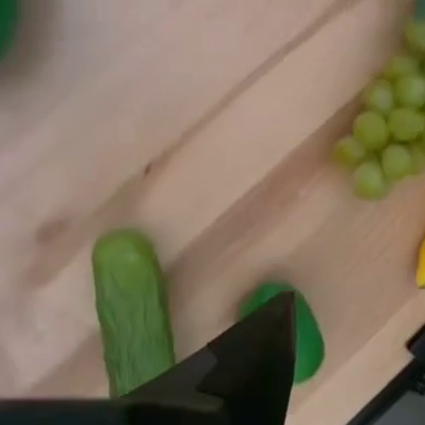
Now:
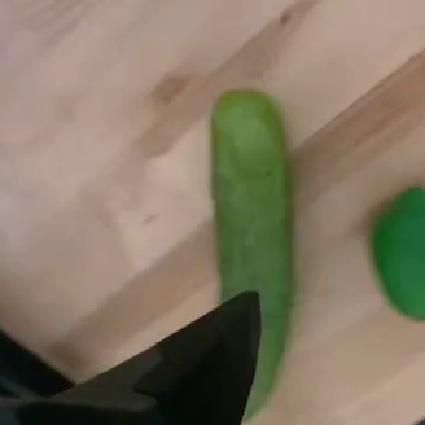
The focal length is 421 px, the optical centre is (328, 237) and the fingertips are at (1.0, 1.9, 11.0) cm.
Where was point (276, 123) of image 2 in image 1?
[149, 250]
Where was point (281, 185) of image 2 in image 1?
[158, 299]
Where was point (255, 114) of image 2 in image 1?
[130, 248]
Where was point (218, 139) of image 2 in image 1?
[100, 272]
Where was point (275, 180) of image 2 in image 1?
[152, 296]
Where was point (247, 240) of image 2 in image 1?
[133, 347]
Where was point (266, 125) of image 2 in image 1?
[140, 254]
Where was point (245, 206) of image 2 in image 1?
[129, 321]
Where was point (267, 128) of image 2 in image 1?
[141, 257]
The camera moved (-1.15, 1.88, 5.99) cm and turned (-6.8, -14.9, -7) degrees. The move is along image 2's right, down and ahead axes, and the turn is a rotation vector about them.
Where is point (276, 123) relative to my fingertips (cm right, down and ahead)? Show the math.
Match in image 1: (149, 250)
Lens distortion: small
With the camera's turn undone = (149, 250) rotated by (6.8, 14.9, 7) degrees = (270, 187)
Parallax in y = 187 - 123 = 64 px
Pixels from centre = 187 - 237 = -50 px
Depth = (focal length · move down - pixels from centre · move ahead) / parallax = (421 · 1.88 - (-50) · 5.99) / 64 = (791.48 - (-299.5)) / 64 = 1090.98 / 64 = 17.0 cm
Right of the camera = (x - centre x) · depth / focal length = (276 - 328) · 17.0 / 421 = -2.1 cm
Down from the camera = (y - centre y) · depth / focal length = (123 - 237) · 17.0 / 421 = -4.6 cm
Offset = (right, down, depth) - fingertips = (-2.1, -4.6, 17.0) - (1.0, 1.9, 11.0) = (-3.1, -6.5, 6.0) cm
Between the fingers? no
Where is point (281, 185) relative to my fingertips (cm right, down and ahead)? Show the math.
Match in image 1: (158, 299)
Lens distortion: small
With the camera's turn undone = (158, 299) rotated by (6.8, 14.9, 7) degrees = (274, 233)
Parallax in y = 233 - 185 = 48 px
Pixels from centre = 233 - 237 = -4 px
Depth = (focal length · move down - pixels from centre · move ahead) / parallax = (421 · 1.88 - (-4) · 5.99) / 48 = (791.48 - (-23.96)) / 48 = 815.44 / 48 = 17.0 cm
Right of the camera = (x - centre x) · depth / focal length = (281 - 328) · 17.0 / 421 = -1.9 cm
Down from the camera = (y - centre y) · depth / focal length = (185 - 237) · 17.0 / 421 = -2.1 cm
Offset = (right, down, depth) - fingertips = (-1.9, -2.1, 17.0) - (1.0, 1.9, 11.0) = (-2.9, -4.0, 6.0) cm
Between the fingers? no
